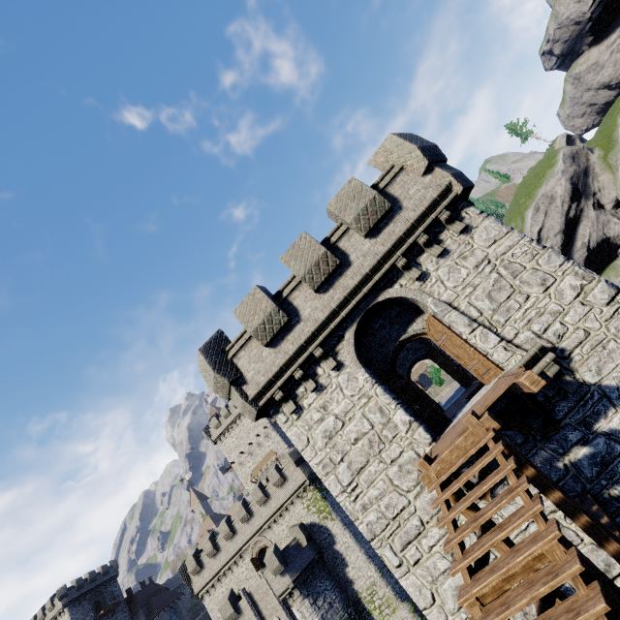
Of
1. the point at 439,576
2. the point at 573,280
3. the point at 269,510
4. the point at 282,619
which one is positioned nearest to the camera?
the point at 439,576

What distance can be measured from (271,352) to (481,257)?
7.41 m

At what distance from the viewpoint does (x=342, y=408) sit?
32.6ft

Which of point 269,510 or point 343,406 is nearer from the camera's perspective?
point 343,406

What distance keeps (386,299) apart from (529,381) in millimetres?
4853

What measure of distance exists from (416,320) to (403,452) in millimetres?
4330

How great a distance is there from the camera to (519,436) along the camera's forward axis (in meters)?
8.10

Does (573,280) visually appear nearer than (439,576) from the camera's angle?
No

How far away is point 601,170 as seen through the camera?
181 feet

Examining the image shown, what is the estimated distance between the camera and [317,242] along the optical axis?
1061cm

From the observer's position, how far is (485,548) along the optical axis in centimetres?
450

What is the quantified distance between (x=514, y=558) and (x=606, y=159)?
76481mm

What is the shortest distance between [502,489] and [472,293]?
17.5 ft

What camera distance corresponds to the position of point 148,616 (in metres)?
60.4

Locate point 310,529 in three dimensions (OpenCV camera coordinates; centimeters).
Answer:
(5, 2426, 3428)

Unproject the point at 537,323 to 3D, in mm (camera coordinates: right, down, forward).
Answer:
(6286, 362, 8578)

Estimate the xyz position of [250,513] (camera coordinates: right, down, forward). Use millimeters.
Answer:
(-7057, 24154, 36719)

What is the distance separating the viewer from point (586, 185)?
55438mm

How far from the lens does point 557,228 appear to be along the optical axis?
55.1 m

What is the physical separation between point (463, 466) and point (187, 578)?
146ft

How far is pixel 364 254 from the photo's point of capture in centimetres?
1043

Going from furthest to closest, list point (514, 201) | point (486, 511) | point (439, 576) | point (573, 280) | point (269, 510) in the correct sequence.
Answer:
point (514, 201) → point (269, 510) → point (573, 280) → point (439, 576) → point (486, 511)

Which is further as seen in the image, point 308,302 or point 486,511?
point 308,302
